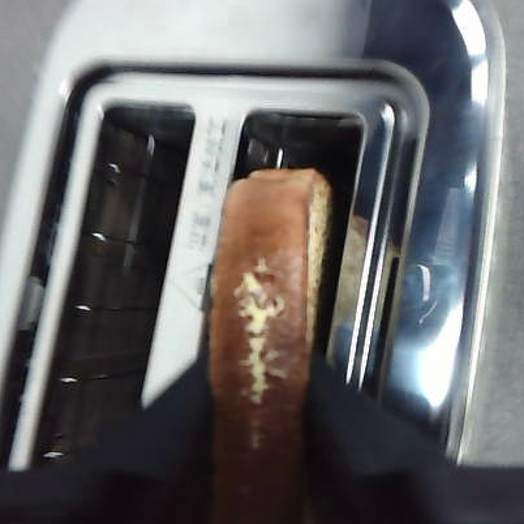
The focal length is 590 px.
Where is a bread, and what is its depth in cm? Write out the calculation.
Pixel: (276, 211)
Edge pixels: (210, 353), (308, 362)
Size in the image = √((308 - 210)² + (362 - 353)²) = 98 px
Actual size ≈ 1.7 cm
Distance = focal length × actual size / size in the image = 590 × 1.7 / 98 = 10.2 cm
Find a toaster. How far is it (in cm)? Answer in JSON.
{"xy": [213, 59], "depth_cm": 18.6}
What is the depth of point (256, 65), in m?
0.18
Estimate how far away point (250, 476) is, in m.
0.10
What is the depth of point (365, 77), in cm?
16.4
